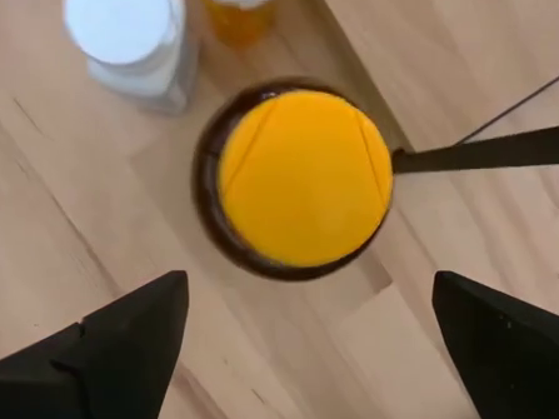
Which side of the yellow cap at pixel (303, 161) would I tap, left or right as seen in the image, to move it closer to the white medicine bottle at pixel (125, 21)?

right

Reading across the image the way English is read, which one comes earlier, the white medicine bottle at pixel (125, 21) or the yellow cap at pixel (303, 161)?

the white medicine bottle

